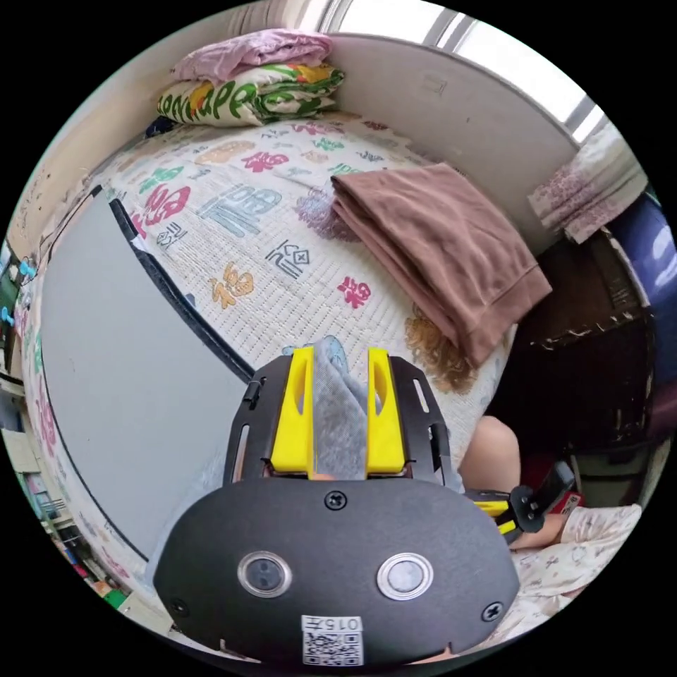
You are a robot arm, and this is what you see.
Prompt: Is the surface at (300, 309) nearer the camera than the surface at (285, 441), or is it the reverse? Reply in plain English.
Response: Should be the surface at (285, 441).

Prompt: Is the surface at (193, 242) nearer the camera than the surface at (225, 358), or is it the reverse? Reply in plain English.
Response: The closer one is the surface at (225, 358).

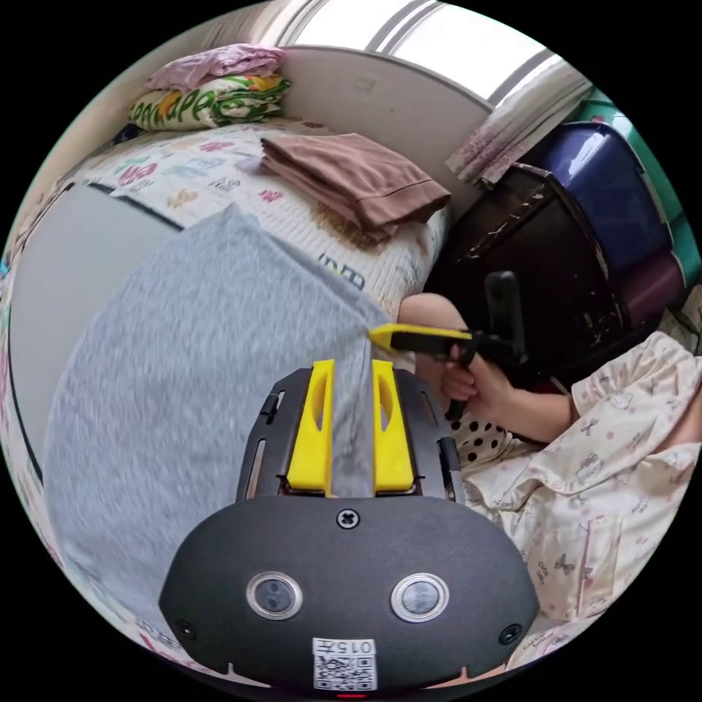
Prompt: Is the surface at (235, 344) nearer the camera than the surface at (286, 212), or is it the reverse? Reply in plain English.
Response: Should be the surface at (235, 344).

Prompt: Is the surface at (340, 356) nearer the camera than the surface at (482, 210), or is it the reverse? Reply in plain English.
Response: The closer one is the surface at (340, 356).

